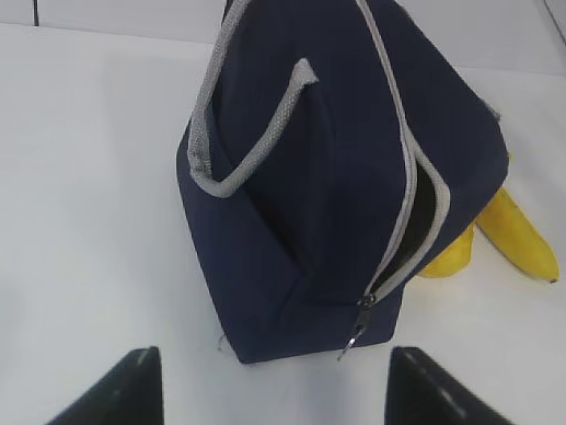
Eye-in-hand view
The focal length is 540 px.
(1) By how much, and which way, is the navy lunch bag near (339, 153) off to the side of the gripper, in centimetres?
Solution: 3.5 to the right
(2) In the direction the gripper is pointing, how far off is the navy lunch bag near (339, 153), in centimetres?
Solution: 17.7
